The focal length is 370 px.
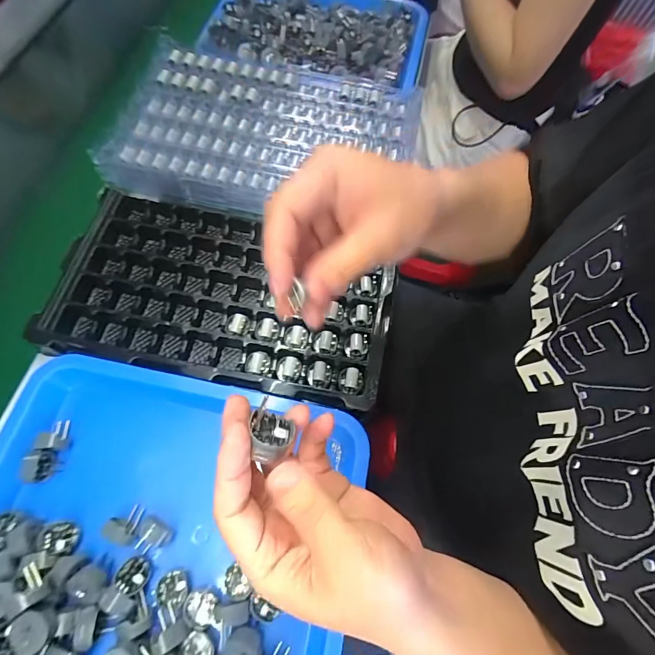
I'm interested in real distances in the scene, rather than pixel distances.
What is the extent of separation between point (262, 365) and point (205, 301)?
0.332 feet

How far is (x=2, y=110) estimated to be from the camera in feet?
3.900

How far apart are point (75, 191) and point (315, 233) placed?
5.195 ft

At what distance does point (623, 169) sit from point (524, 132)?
599mm

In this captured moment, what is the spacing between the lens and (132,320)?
15.35 inches

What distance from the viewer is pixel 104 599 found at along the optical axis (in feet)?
0.954

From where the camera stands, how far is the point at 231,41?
0.539m

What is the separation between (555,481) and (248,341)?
11.34 inches

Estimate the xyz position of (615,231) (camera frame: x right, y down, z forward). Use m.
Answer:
(0.197, -0.065, 0.251)

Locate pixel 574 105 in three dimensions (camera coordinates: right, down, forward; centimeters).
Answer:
(49.0, -44.1, 72.9)

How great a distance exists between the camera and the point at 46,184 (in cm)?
135.1

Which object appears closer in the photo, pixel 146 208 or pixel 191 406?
pixel 191 406

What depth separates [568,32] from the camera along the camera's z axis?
1.762 feet

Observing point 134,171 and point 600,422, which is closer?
point 600,422

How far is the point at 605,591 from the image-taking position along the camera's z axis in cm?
20.4

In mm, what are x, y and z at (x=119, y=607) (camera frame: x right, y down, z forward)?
(-168, 226, 296)

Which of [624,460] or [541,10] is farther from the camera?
[541,10]

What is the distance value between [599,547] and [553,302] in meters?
0.170

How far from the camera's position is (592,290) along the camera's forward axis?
25.7 cm

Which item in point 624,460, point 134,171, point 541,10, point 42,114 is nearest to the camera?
point 624,460

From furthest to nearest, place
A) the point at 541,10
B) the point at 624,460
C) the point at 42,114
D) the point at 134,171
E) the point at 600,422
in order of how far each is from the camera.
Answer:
the point at 42,114 > the point at 541,10 > the point at 134,171 > the point at 600,422 > the point at 624,460

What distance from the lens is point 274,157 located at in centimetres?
45.8

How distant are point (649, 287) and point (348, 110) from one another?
41.3 cm
